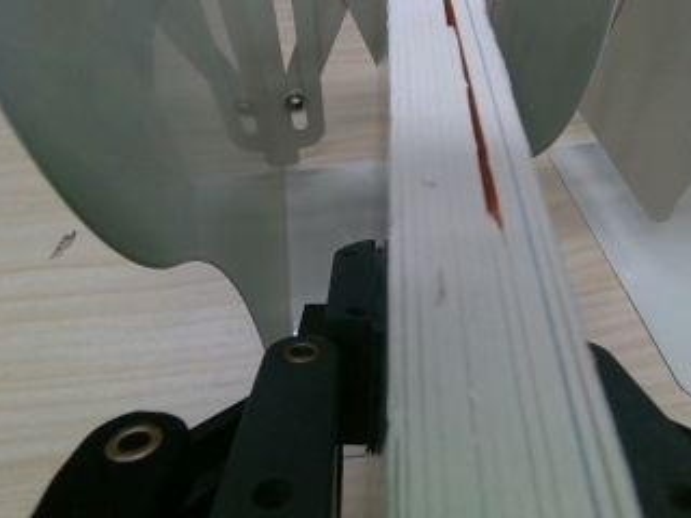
Give me the range from the camera to the spot at pixel (659, 199).
A) 0.180 meters B) 0.101 meters C) 0.056 meters
Answer:
A)
Say whether the spot at pixel (26, 460) is located less than 0.4 meters from the camera that shot this.
A) Yes B) No
Answer:
A)
Let me know whether the spot at pixel (46, 279) is farther from the camera than 0.088 meters.
A) No B) Yes
Answer:
B)
How far away does the spot at pixel (312, 417) sit from the point where this was shot?
A) 0.117 meters B) 0.063 meters C) 0.219 meters D) 0.034 meters
Answer:
B)
whether the spot at pixel (614, 26) is farther from the viewer than the spot at pixel (180, 480)
A) Yes B) No
Answer:
A)
what is distance of the spot at pixel (100, 253) to the camera
A) 0.211 meters B) 0.110 meters
Answer:
A)
Quick check: how far is the spot at pixel (614, 26) from the spot at pixel (659, 199)?
A) 0.076 meters B) 0.044 meters
Answer:
A)
